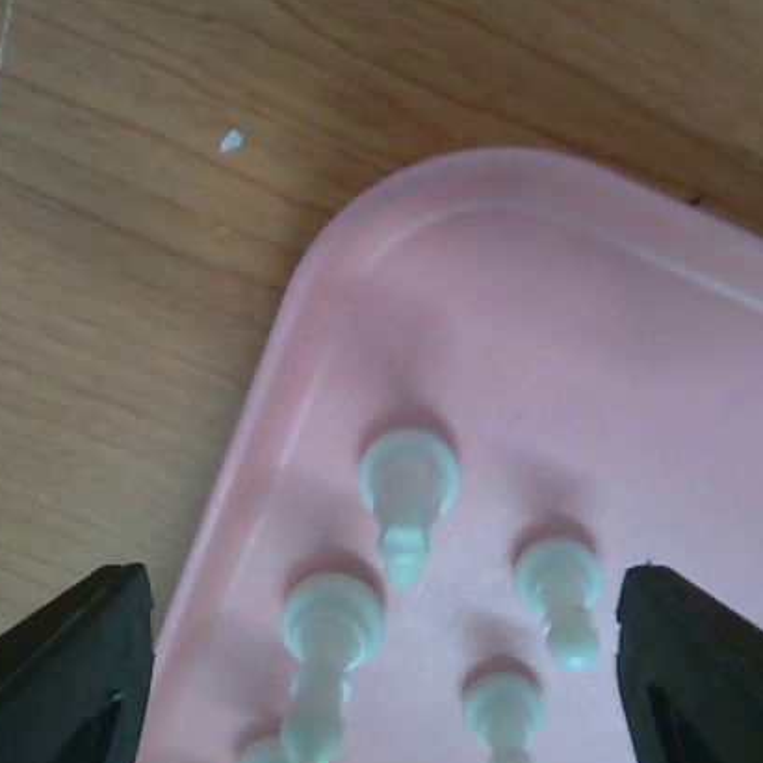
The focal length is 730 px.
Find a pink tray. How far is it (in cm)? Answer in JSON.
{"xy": [637, 374], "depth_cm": 12.2}
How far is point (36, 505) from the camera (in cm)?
14.1
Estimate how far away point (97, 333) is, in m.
0.129
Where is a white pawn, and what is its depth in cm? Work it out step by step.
Location: (559, 572)
Opposite edges: (526, 603), (596, 603)
Apparent size = 596 - 526 = 70 px
Actual size ≈ 1.3 cm
Depth = focal length × actual size / apparent size = 730 × 1.3 / 70 = 13.6 cm
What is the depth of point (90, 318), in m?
0.128
